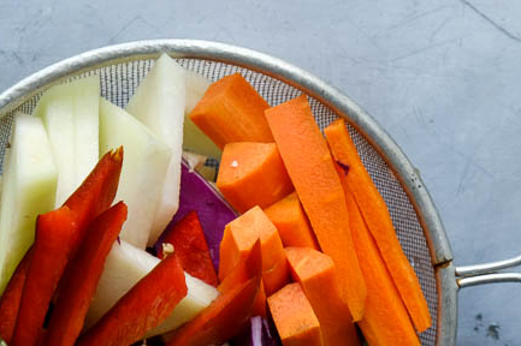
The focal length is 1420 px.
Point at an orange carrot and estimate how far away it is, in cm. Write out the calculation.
Position in the image: (319, 192)
Endpoints: (288, 101), (360, 317)
Apparent span = √((360 − 288)² + (317 − 101)²) = 228 px
Real span ≈ 8.8 cm
Distance = focal length × real span ÷ apparent span = 1420 × 8.8 ÷ 228 = 54.8 cm
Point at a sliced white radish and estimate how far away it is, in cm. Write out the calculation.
Position in the image: (166, 124)
Endpoints: (152, 244), (169, 57)
Apparent span = √((169 − 152)² + (244 − 57)²) = 188 px
Real span ≈ 7.3 cm
Distance = focal length × real span ÷ apparent span = 1420 × 7.3 ÷ 188 = 55.1 cm
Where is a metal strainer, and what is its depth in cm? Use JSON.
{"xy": [406, 220], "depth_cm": 57.6}
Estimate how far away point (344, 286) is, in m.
0.544
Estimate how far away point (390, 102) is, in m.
0.602
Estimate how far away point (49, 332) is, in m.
0.522
